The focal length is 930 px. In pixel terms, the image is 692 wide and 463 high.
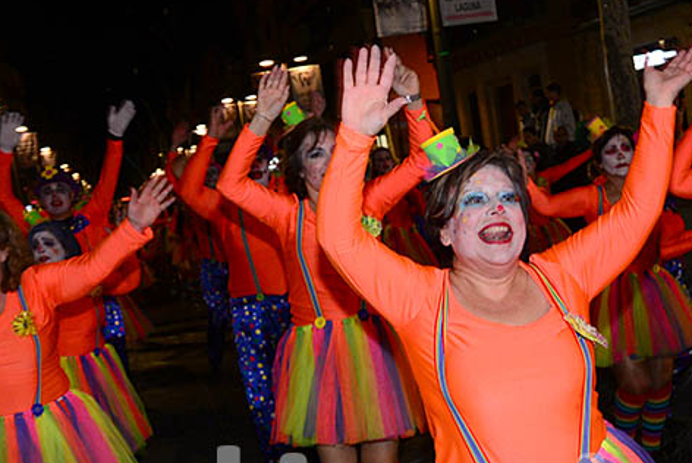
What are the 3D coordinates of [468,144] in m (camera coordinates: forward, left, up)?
(4.05, -0.54, 0.38)

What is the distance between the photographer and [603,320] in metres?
5.70

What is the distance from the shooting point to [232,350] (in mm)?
12139

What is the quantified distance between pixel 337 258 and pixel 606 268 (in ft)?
2.80

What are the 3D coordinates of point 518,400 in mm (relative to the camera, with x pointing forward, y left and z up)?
(2637, -498, -489)

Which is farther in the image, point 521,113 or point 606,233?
point 521,113

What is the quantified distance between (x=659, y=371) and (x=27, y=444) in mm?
3580

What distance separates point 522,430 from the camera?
2.63 metres

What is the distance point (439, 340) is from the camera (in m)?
2.74

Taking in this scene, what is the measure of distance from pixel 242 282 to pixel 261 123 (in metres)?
2.90

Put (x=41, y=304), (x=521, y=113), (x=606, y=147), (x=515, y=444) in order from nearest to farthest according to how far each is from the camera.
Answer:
(x=515, y=444) → (x=41, y=304) → (x=606, y=147) → (x=521, y=113)

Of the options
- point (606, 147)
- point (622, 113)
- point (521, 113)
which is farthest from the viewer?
point (521, 113)

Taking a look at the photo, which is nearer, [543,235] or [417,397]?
[417,397]

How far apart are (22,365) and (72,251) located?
1.68 meters

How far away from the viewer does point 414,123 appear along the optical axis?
4327 millimetres

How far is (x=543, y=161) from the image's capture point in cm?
1248

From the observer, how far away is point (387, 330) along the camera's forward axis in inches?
186

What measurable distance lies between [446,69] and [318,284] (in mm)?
8210

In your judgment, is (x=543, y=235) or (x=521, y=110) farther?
(x=521, y=110)

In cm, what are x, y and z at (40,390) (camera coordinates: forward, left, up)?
(424, 138, -72)

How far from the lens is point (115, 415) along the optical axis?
220 inches

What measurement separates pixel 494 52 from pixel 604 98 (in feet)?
21.8

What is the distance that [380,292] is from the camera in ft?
9.29
